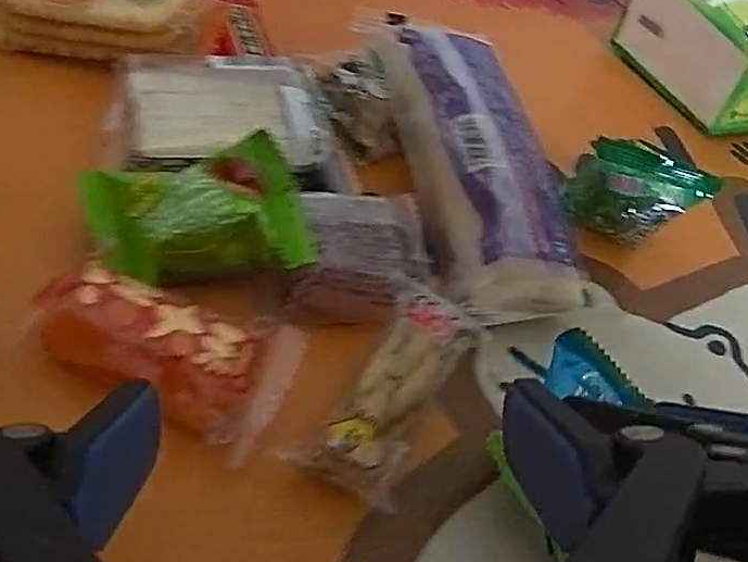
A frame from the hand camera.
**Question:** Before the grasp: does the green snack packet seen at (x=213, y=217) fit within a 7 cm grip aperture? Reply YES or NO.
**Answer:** YES

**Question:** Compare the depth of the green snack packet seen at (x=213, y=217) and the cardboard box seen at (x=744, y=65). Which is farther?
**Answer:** cardboard box

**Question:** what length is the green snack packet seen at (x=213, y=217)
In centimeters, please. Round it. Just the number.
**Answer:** 6

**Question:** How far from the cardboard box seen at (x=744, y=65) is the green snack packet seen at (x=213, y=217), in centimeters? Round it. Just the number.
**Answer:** 32

